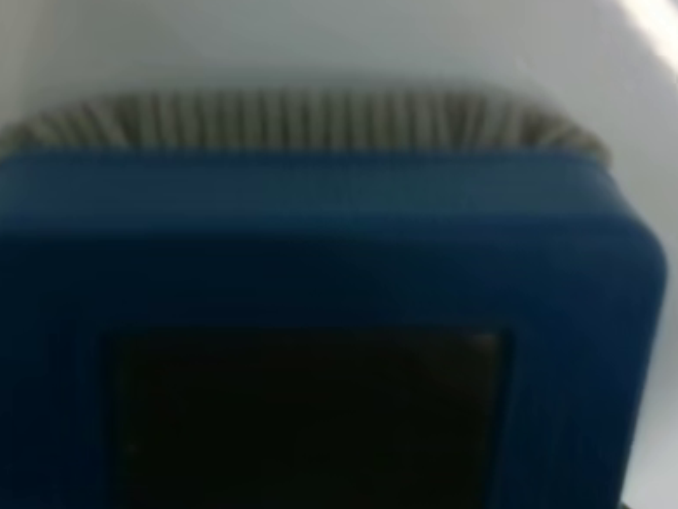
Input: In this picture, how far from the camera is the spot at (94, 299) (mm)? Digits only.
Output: 77
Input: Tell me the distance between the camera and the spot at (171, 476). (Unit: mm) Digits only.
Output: 83
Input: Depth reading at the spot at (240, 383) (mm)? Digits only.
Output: 81
